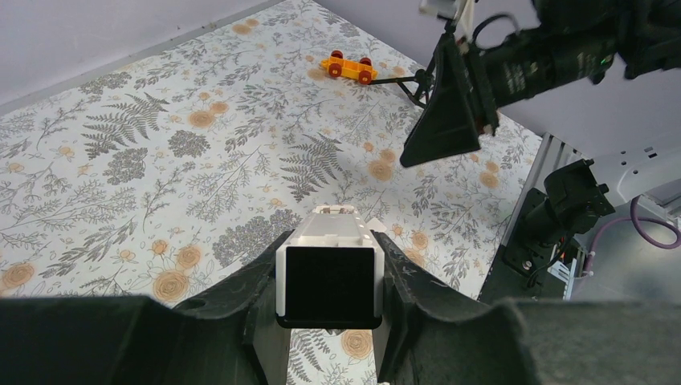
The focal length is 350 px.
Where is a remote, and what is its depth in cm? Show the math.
Pixel: (329, 257)
Endpoints: (275, 267), (384, 267)
Apparent size = 384 - 275 = 109 px
Physical size ≈ 3.0 cm
Depth = focal length × physical size / apparent size = 350 × 3.0 / 109 = 9.6 cm
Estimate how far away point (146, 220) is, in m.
0.455
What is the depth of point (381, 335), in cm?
11.2
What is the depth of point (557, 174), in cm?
51.7
